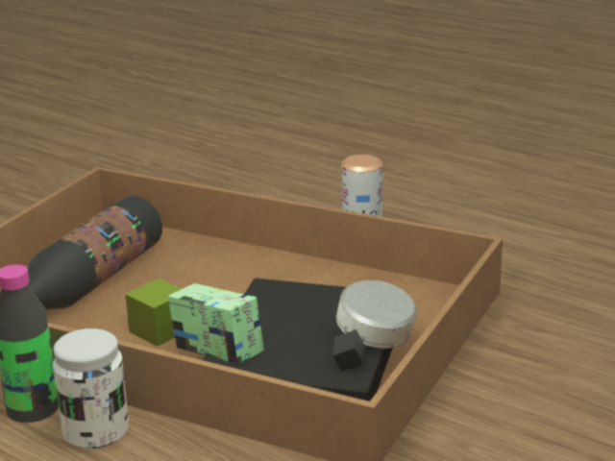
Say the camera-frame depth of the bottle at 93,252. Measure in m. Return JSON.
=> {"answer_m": 1.42}
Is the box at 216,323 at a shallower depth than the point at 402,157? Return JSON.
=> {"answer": true}
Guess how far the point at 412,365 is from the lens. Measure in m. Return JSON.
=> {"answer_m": 1.16}
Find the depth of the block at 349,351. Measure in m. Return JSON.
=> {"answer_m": 1.19}
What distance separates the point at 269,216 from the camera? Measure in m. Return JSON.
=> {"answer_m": 1.53}
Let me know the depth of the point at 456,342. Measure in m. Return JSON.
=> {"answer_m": 1.29}
